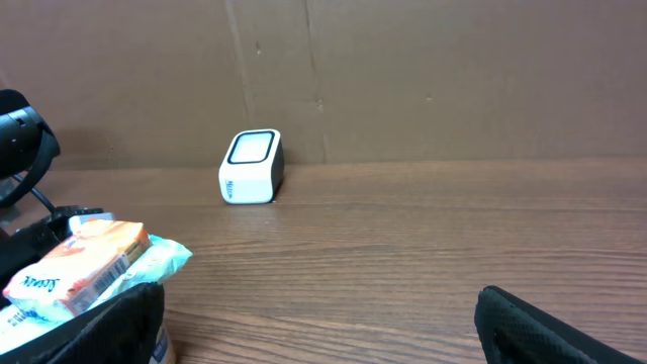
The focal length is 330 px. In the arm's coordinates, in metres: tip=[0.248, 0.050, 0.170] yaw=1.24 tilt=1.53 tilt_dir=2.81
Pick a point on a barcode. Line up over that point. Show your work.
Barcode: pixel (115, 271)
Where the gripper would land: below the picture
Error right in the picture: about -0.149 m
Error up in the picture: about 0.100 m
Picture right, in the arm's axes = (cos(yaw), sin(yaw)) = (cos(1.24), sin(1.24)) = (0.325, 0.946)
Picture up, in the arm's axes = (-sin(yaw), cos(yaw)) = (-0.946, 0.325)
Move = error right * picture right + error up * picture up = -0.149 * (0.325, 0.946) + 0.100 * (-0.946, 0.325) = (-0.143, -0.108) m
Target = tip + move = (0.248, 0.050) + (-0.143, -0.108) = (0.105, -0.058) m
Distance to move = sqrt((-0.143)^2 + (-0.108)^2) = 0.179 m
Lined up before the move (within 0.02 m)? 0.179 >= 0.02, so no
